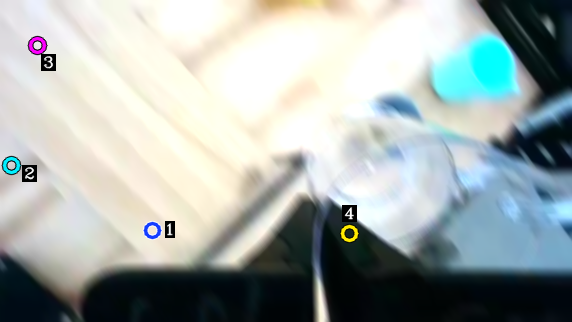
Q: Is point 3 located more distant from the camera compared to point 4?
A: yes
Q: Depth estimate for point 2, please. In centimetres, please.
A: about 35.7 cm
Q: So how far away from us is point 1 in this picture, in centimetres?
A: about 35.6 cm
